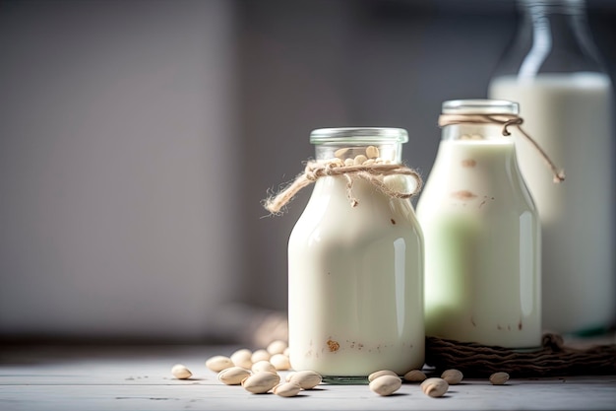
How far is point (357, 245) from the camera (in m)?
0.69
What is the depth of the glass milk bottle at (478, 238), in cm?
73.4
